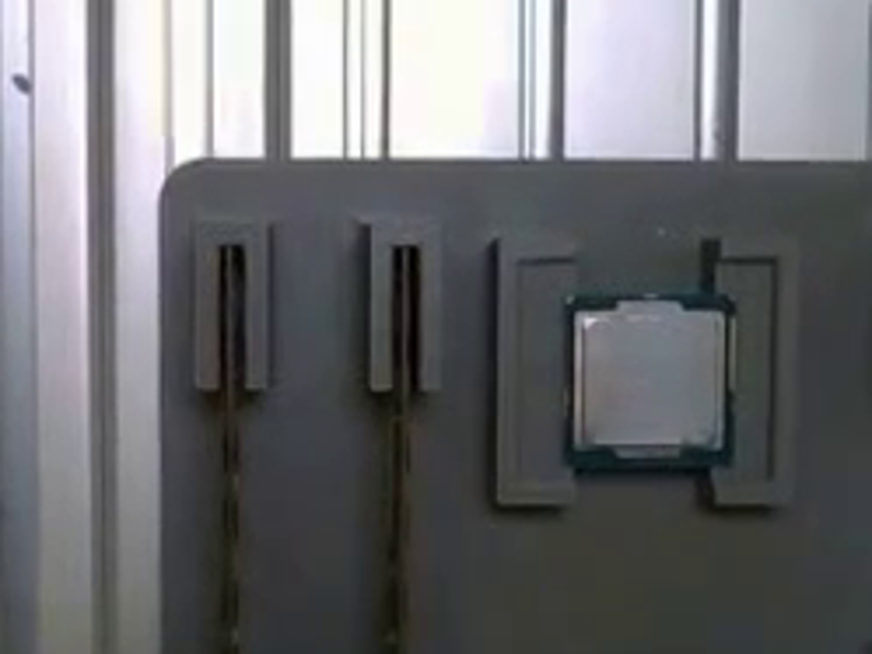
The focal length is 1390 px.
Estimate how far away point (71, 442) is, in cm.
31.3
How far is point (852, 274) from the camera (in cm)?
30.3
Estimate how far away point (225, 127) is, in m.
0.31
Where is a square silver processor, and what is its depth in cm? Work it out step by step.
Location: (653, 358)
Endpoints: (651, 299), (651, 459)
Apparent span = 459 - 299 = 160 px
Actual span ≈ 3.4 cm
Depth = focal length * actual span / apparent span = 1390 * 3.4 / 160 = 29.5 cm
